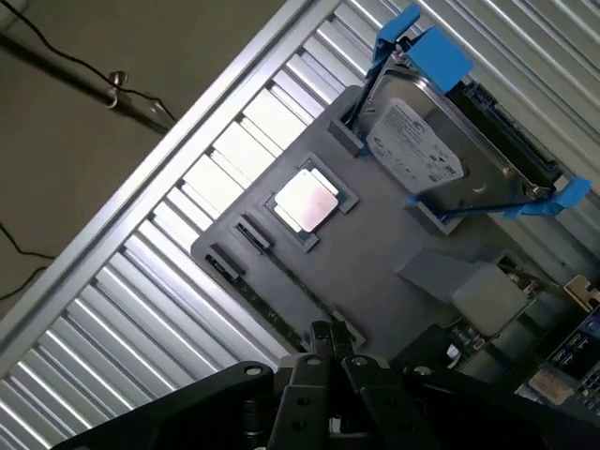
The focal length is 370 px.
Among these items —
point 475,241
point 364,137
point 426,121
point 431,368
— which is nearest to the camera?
point 431,368

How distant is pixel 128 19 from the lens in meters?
1.103

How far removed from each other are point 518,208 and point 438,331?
121mm

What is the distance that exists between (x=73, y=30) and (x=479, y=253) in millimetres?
1317

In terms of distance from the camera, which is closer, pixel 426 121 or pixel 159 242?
pixel 426 121

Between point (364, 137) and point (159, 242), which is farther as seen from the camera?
point (159, 242)

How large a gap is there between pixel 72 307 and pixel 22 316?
4.7 cm

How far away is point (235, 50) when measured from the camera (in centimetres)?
108.9

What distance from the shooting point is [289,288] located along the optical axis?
0.321 metres

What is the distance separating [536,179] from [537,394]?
0.715 feet

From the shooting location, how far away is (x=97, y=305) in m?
0.334

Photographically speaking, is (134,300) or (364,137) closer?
(364,137)

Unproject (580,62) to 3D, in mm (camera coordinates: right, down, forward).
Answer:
(246, -146, 320)

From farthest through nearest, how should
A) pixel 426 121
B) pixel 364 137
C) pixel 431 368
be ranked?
pixel 364 137 > pixel 426 121 > pixel 431 368

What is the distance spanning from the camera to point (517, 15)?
0.321 m

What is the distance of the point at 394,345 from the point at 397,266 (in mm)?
68

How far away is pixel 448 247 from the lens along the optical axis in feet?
1.041

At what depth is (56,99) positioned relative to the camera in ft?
3.673

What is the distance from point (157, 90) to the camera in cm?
109.8

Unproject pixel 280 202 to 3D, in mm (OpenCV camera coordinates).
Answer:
(-15, -22, 305)

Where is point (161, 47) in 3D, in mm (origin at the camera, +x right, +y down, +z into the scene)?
(-413, -546, 1098)

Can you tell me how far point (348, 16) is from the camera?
0.324 metres

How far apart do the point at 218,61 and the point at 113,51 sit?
324 millimetres
